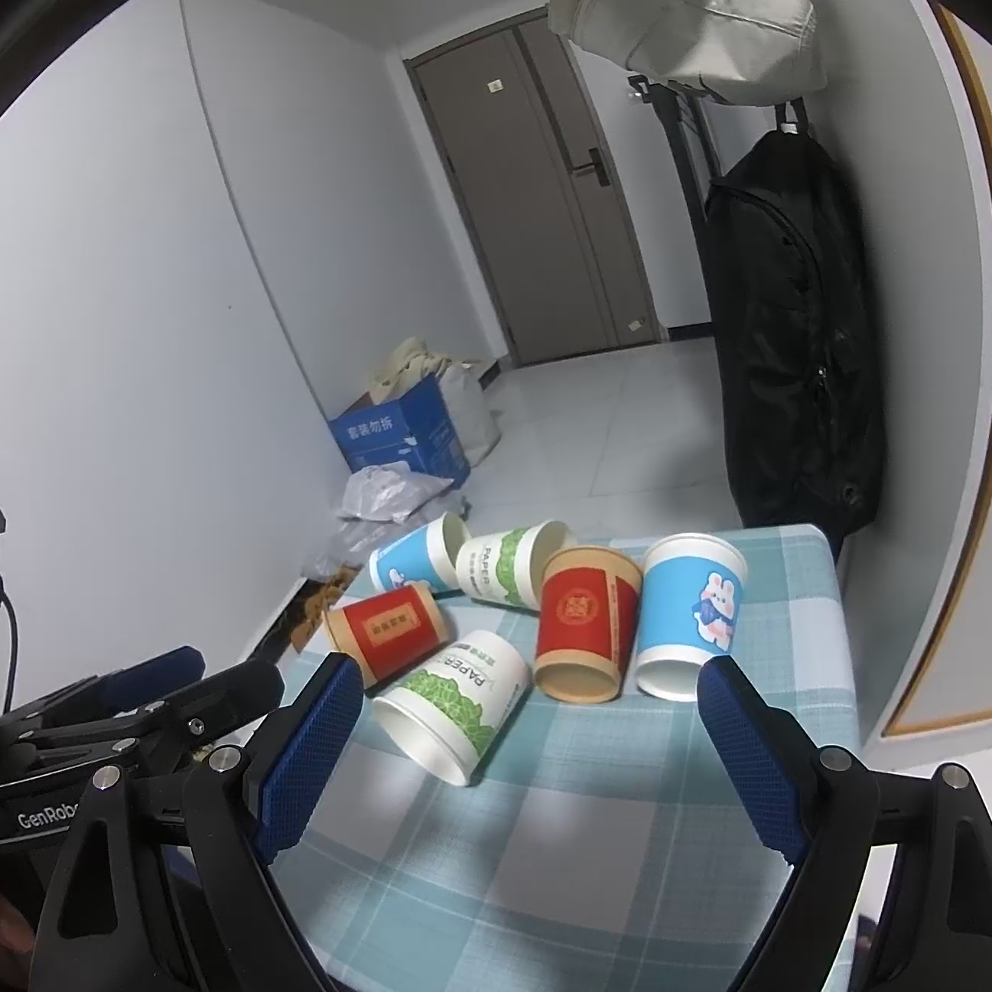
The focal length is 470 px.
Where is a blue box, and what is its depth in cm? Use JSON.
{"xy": [411, 427], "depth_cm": 129.1}
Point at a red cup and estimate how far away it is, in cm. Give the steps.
Location: (590, 593)
Edge pixels: (579, 703), (596, 547)
Size in pixels = √((596 − 579)² + (703 − 547)²) = 157 px
True size ≈ 9.8 cm
Distance = focal length × true size / size in pixels = 470 × 9.8 / 157 = 29.3 cm
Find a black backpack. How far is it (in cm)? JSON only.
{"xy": [789, 296], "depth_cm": 29.9}
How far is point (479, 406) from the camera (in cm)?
159.4
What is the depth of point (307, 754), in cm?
7.8
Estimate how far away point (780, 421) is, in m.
0.38
